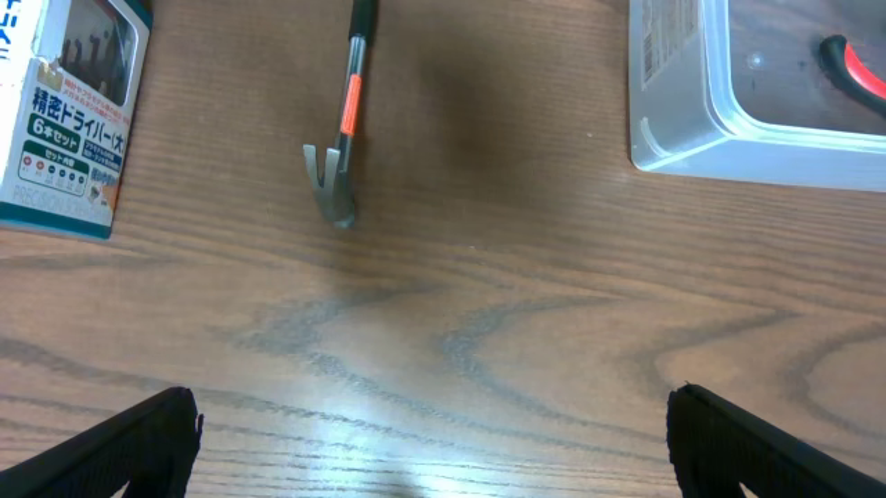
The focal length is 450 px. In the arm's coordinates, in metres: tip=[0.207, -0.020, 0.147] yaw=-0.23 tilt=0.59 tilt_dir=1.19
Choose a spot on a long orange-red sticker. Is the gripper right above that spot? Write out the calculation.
Long orange-red sticker: pixel (352, 104)
Where the gripper would land: (416, 345)
Error right in the image: about -0.037 m
Error up in the image: about 0.127 m
Image right, in the arm's axes = (cos(yaw), sin(yaw)) = (cos(-0.23), sin(-0.23)) = (0.974, -0.228)
Image up, in the arm's axes = (-sin(yaw), cos(yaw)) = (0.228, 0.974)
Move = error right * image right + error up * image up = -0.037 * (0.974, -0.228) + 0.127 * (0.228, 0.974) = (-0.007, 0.132) m
New position = tip + move = (0.207, -0.020) + (-0.007, 0.132) = (0.200, 0.112) m
Length of the move = sqrt((-0.007)^2 + 0.132^2) = 0.132 m
Lined up (within 0.02 m)? 0.132 >= 0.02, so no
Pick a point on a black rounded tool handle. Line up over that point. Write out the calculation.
Black rounded tool handle: pixel (853, 78)
Where the gripper would land: (416, 345)
Error right in the image: about 0.275 m
Error up in the image: about 0.167 m
Image right, in the arm's axes = (cos(yaw), sin(yaw)) = (cos(-0.23), sin(-0.23)) = (0.974, -0.228)
Image up, in the arm's axes = (-sin(yaw), cos(yaw)) = (0.228, 0.974)
Move = error right * image right + error up * image up = 0.275 * (0.974, -0.228) + 0.167 * (0.228, 0.974) = (0.306, 0.100) m
New position = tip + move = (0.207, -0.020) + (0.306, 0.100) = (0.513, 0.080) m
Length of the move = sqrt(0.306^2 + 0.100^2) = 0.322 m
Lined up to begin with (within 0.02 m)? 0.322 >= 0.02, so no
